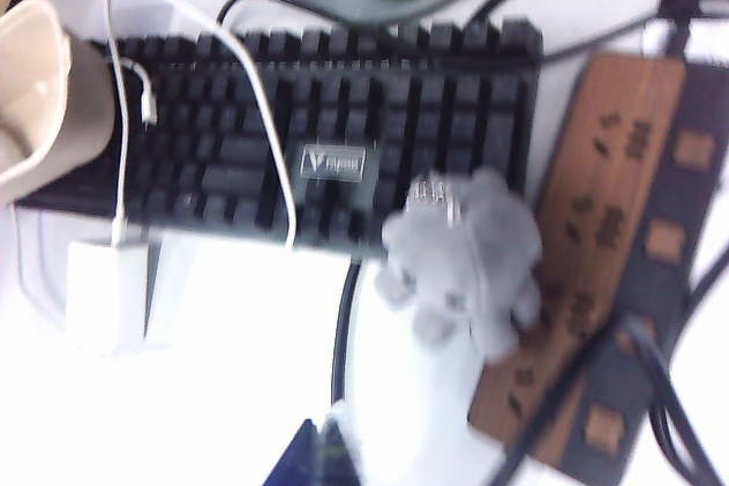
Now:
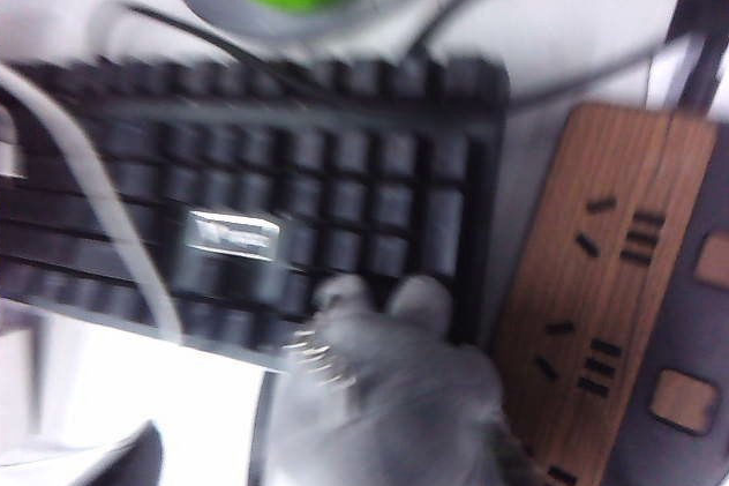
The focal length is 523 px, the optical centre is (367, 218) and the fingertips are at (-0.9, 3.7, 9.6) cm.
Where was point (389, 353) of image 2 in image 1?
[478, 190]
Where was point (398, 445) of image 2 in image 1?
[490, 232]
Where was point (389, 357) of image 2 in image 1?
[478, 192]
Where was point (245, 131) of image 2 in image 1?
[349, 80]
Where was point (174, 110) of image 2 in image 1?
[291, 68]
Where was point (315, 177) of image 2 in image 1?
[403, 111]
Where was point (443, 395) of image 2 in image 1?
[512, 213]
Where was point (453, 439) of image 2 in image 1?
[522, 237]
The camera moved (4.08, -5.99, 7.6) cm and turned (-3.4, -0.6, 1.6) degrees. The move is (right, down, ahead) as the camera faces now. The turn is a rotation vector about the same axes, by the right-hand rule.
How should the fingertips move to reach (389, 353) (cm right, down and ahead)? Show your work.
Same point in image 1: (478, 190)
Lens distortion: small
Without the rotation = (478, 190) rotated by (3.4, 0.6, -1.6) degrees = (483, 155)
Shift in y = 155 - 353 = -198 px
Pixels from centre = 155 - 218 = -63 px
Depth = (focal length * move down - pixels from centre * move ahead) / shift = (523 * (-5.99) - (-63) * 7.6) / (-198) = (-3132.77 - (-478.8)) / (-198) = -2653.97 / (-198) = 13.4 cm
Right of the camera = (x - centre x) * depth / focal length = (389 - 367) * 13.4 / 523 = 0.6 cm
Down from the camera = (y - centre y) * depth / focal length = (353 - 218) * 13.4 / 523 = 3.5 cm
Offset = (right, down, depth) - fingertips = (0.6, 3.5, 13.4) - (-0.9, 3.7, 9.6) = (1.5, -0.2, 3.8) cm
Between the fingers? no
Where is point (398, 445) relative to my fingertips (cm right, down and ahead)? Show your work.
Same point in image 1: (490, 232)
Lens distortion: small
Without the rotation = (490, 232) rotated by (3.4, 0.6, -1.6) degrees = (496, 197)
Shift in y = 197 - 445 = -248 px
Pixels from centre = 197 - 218 = -21 px
Depth = (focal length * move down - pixels from centre * move ahead) / shift = (523 * (-5.99) - (-21) * 7.6) / (-248) = (-3132.77 - (-159.6)) / (-248) = -2973.17 / (-248) = 12.0 cm
Right of the camera = (x - centre x) * depth / focal length = (398 - 367) * 12.0 / 523 = 0.7 cm
Down from the camera = (y - centre y) * depth / focal length = (445 - 218) * 12.0 / 523 = 5.2 cm
Offset = (right, down, depth) - fingertips = (0.7, 5.2, 12.0) - (-0.9, 3.7, 9.6) = (1.6, 1.5, 2.4) cm
Between the fingers? no
